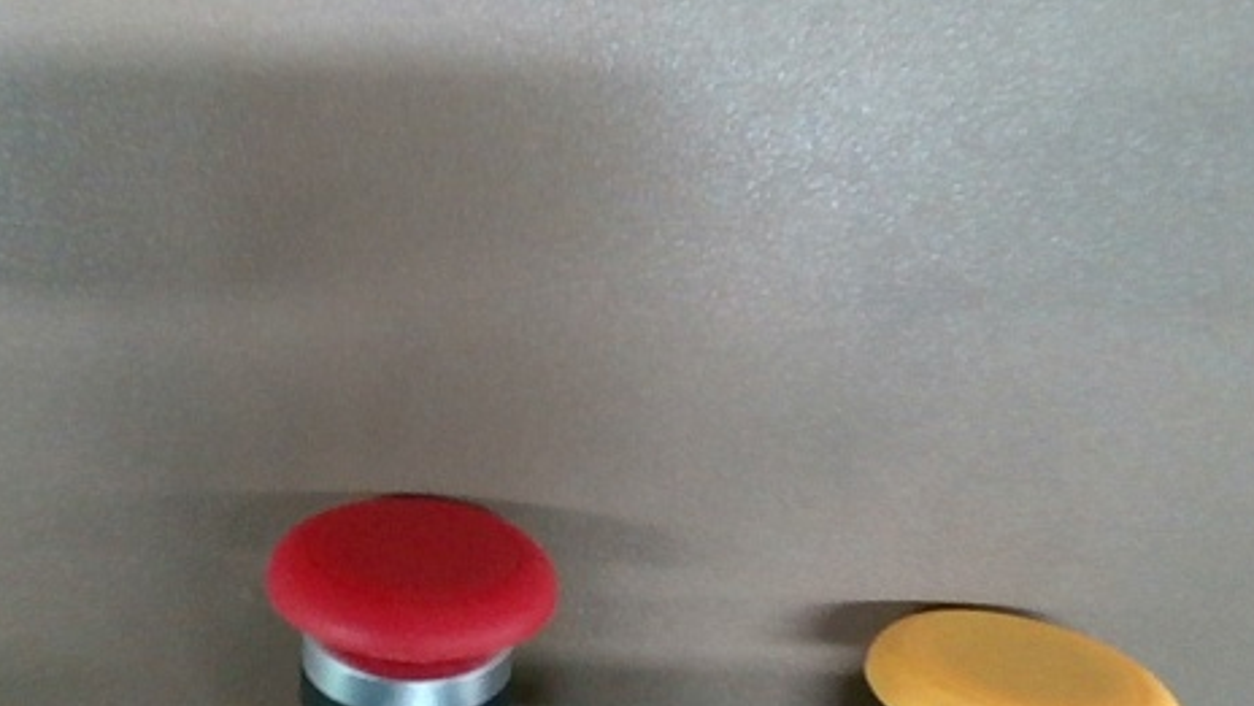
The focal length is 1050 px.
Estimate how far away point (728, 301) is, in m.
0.146
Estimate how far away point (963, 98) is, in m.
0.137
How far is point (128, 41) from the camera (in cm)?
14.0
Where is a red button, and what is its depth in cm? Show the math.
Position in the image: (409, 585)
Endpoints: (268, 586), (555, 586)
Size in pixels = 555 − 268 = 287 px
Physical size ≈ 3.8 cm
Distance from the camera = focal length × physical size ÷ size in pixels = 1050 × 3.8 ÷ 287 = 13.9 cm
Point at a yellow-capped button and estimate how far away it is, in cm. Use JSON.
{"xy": [1036, 701], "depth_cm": 13.4}
